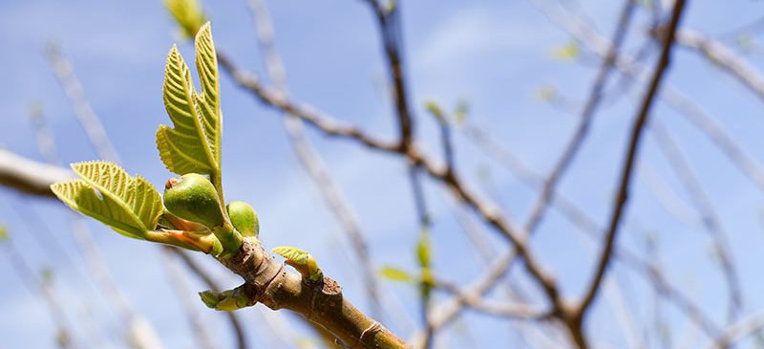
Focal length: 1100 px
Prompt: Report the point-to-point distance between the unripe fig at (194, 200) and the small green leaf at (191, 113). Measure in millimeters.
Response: 30 millimetres

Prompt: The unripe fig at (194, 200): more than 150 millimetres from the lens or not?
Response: yes

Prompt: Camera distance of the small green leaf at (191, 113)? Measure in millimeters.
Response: 342 millimetres

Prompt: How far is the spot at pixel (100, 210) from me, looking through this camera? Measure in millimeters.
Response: 337 millimetres

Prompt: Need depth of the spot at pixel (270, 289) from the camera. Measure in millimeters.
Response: 336 millimetres

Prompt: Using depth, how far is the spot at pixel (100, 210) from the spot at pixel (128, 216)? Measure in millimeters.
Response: 9 millimetres

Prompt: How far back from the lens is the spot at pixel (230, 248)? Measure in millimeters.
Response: 341 millimetres

